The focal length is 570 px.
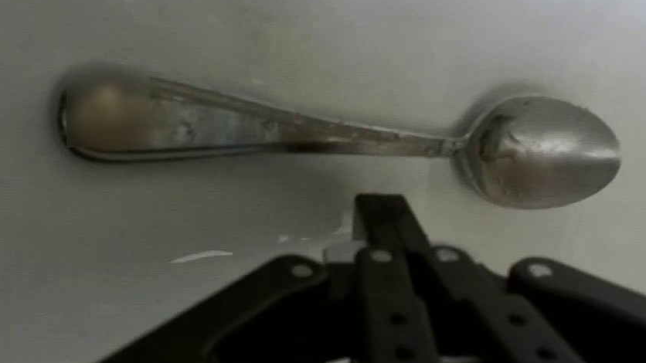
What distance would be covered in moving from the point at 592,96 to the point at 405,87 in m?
0.105

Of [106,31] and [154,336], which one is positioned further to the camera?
[106,31]

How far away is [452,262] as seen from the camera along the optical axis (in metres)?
0.129

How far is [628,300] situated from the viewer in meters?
0.116

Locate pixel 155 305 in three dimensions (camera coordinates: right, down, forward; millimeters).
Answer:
(-46, 34, 153)

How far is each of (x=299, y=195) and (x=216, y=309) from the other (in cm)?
7.0

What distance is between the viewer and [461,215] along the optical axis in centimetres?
21.7

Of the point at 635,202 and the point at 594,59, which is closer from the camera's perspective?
the point at 594,59

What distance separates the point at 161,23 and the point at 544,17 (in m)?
0.146

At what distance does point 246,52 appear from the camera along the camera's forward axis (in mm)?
150

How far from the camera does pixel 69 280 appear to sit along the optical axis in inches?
5.40

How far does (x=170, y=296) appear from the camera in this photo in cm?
15.5

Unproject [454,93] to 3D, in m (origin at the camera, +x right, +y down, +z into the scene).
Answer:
(0.045, -0.031, 0.199)

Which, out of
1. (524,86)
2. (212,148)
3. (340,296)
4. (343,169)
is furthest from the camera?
(524,86)

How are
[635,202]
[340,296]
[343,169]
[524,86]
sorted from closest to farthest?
[340,296] → [343,169] → [524,86] → [635,202]

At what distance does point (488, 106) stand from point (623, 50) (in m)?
0.082

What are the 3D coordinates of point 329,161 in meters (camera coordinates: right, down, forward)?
(0.002, -0.006, 0.176)

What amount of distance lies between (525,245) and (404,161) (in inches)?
3.27

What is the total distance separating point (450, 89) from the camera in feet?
0.648

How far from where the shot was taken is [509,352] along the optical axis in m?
0.092

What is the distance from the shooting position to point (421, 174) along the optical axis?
0.200 m

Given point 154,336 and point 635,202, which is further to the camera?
point 635,202

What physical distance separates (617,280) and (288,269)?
23.4 centimetres
